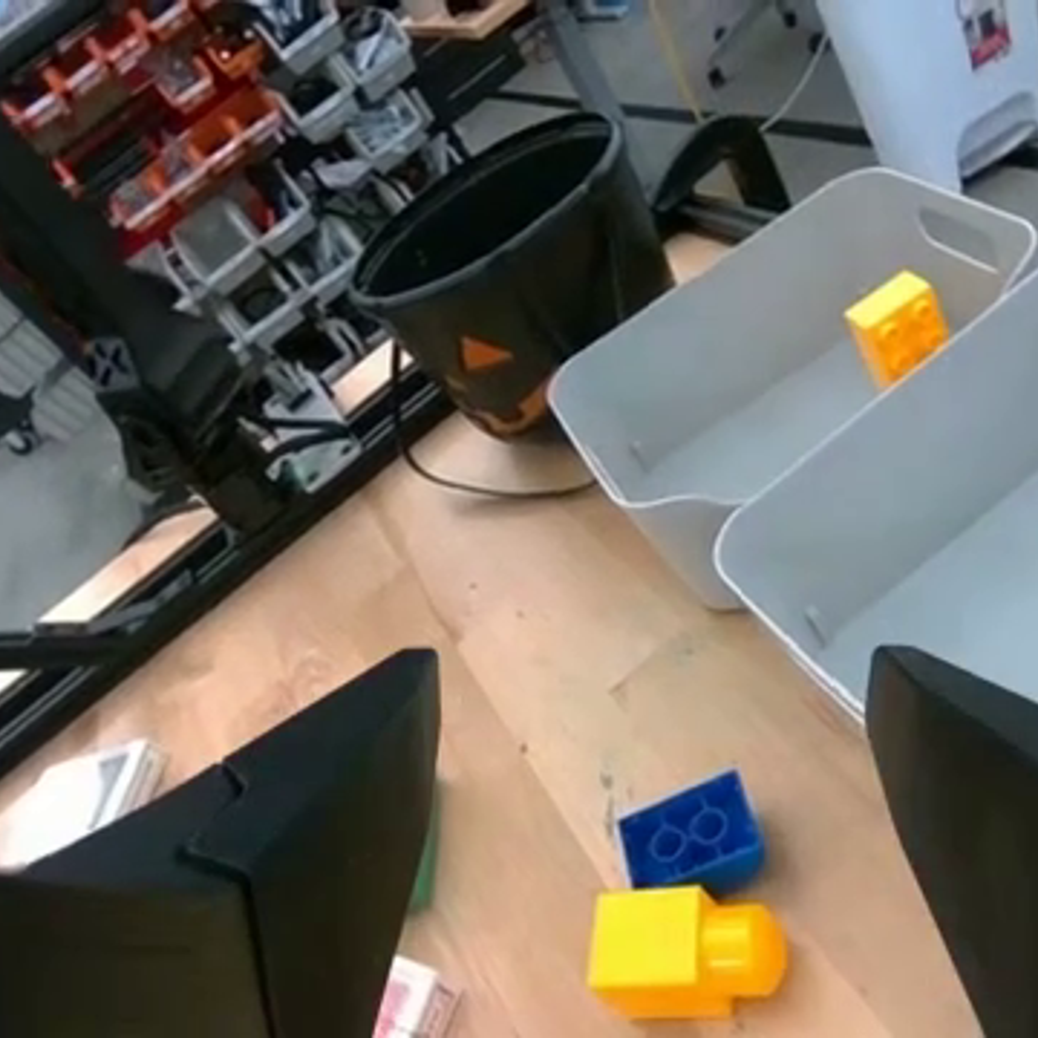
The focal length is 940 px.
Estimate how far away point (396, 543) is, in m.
0.59
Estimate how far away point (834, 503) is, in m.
0.34
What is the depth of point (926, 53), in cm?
182.2
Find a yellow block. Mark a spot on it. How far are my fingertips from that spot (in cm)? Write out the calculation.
Where the fingertips would meet: pixel (651, 685), depth ≈ 10.9 cm
Yellow block: pixel (687, 955), depth ≈ 28.4 cm
Ahead = object depth - fingertip depth = 28.4 - 10.9 = 17.5 cm
Right of the fingertips ≈ 2.8 cm
Down from the fingertips ≈ 11.3 cm
Distance = √(ahead² + right² + down²) = √(17.5² + 2.8² + 11.3²) = 21.0 cm
